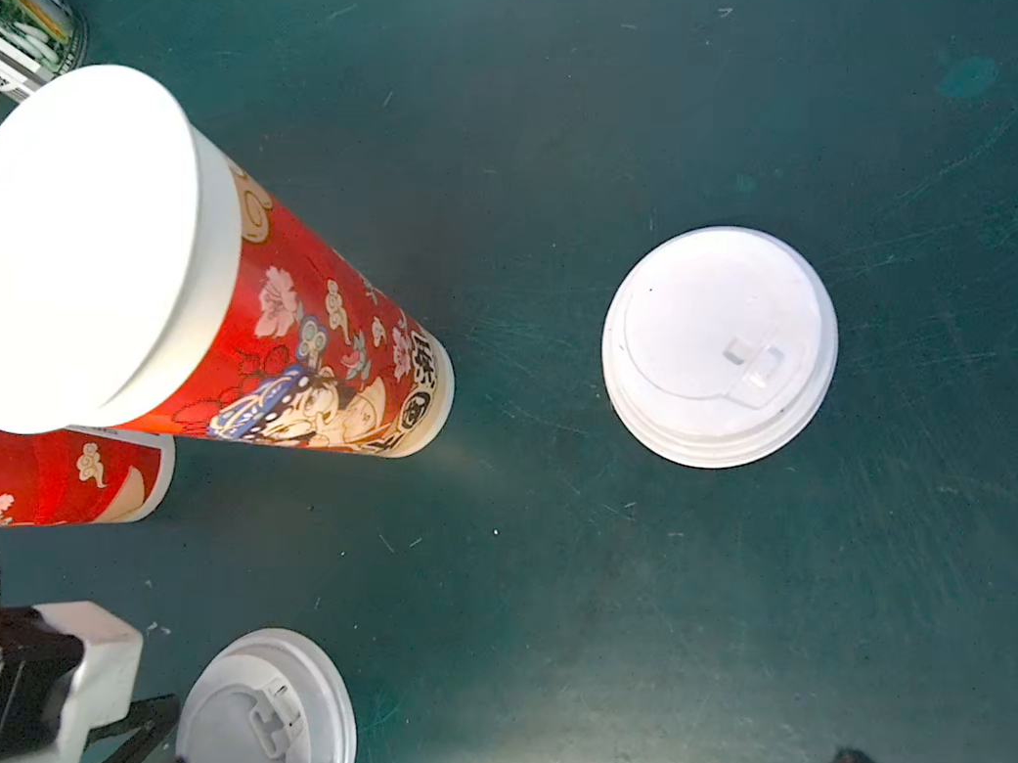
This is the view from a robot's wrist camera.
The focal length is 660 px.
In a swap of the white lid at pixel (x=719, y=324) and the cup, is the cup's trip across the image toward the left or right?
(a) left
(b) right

b

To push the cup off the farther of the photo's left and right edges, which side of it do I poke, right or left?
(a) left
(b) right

a

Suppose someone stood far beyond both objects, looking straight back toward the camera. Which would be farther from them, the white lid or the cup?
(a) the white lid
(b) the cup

b

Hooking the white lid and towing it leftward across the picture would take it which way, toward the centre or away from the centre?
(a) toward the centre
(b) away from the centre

a

